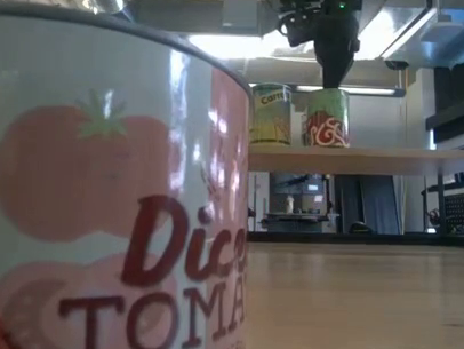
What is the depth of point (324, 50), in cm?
55.4
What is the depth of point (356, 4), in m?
0.548
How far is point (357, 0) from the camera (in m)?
0.547
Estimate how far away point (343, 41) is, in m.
0.542
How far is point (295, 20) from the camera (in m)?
0.559
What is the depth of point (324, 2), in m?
0.562
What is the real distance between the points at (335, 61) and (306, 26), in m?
0.069
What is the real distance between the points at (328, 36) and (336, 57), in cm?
3.6
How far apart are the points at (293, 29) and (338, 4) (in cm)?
7.3
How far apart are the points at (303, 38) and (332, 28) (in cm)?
11.5
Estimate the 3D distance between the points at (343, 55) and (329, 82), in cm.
4.3
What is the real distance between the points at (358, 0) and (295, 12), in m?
0.091
